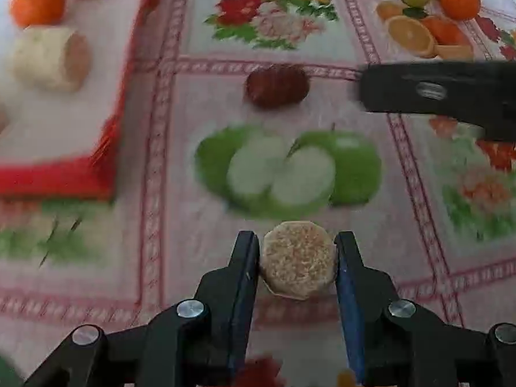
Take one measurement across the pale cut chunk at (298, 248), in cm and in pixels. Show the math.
Real size ≈ 2.5 cm
Edges: (298, 220), (298, 300)
Apparent size = 300 − 220 = 80 px
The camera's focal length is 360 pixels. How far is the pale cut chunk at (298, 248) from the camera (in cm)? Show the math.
Distance from the camera = focal length × real size ÷ apparent size = 360 × 2.5 ÷ 80 = 11.2 cm
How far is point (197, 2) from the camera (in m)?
0.20
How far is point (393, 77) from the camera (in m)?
0.12
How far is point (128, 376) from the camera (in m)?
0.06
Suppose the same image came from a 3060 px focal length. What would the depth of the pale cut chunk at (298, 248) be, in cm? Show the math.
Distance from the camera = focal length × real size ÷ apparent size = 3060 × 2.5 ÷ 80 = 95.6 cm
